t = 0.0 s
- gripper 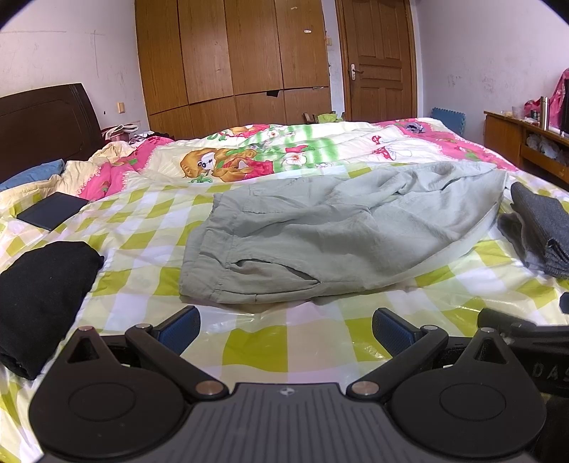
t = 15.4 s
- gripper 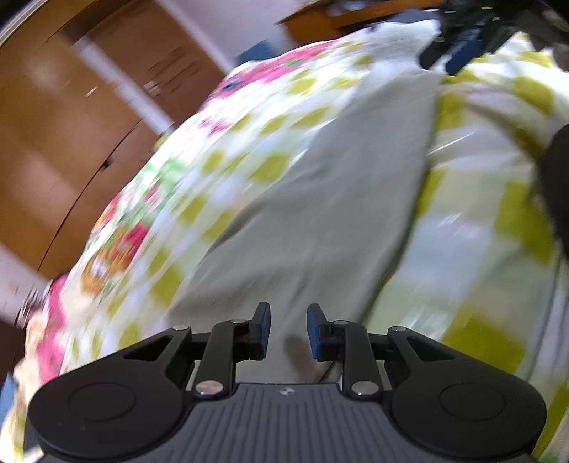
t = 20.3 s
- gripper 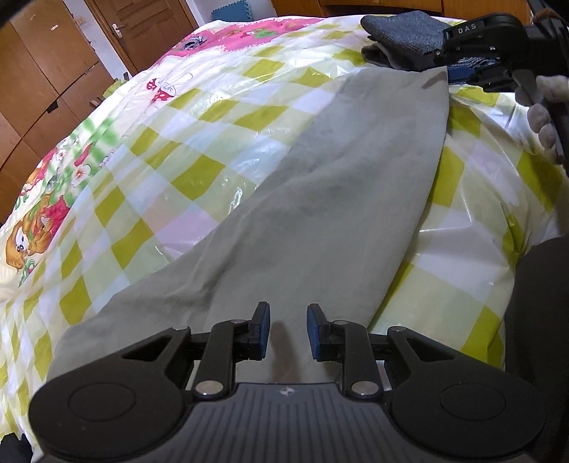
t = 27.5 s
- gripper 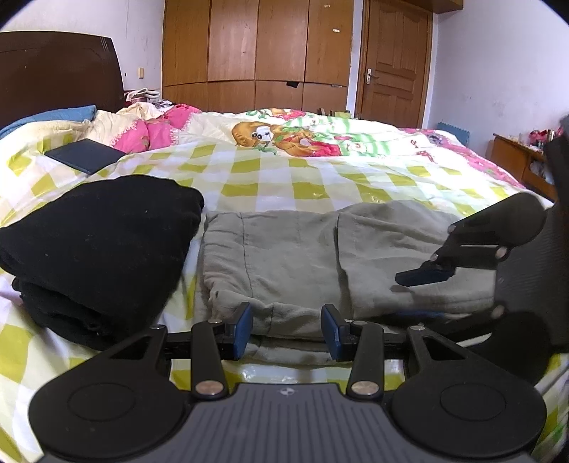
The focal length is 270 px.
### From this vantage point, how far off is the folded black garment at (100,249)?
about 19.0 centimeters

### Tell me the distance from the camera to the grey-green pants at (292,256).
about 25.3 centimeters

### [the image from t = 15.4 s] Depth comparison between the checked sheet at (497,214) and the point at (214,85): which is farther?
the point at (214,85)

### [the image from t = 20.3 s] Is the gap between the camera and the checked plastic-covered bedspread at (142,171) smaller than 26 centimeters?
no

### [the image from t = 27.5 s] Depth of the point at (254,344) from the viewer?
about 17.3 centimeters

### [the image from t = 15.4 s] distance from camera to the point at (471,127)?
about 18.2 centimeters

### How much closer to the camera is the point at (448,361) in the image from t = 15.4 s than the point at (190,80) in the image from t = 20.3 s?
42.3 centimeters

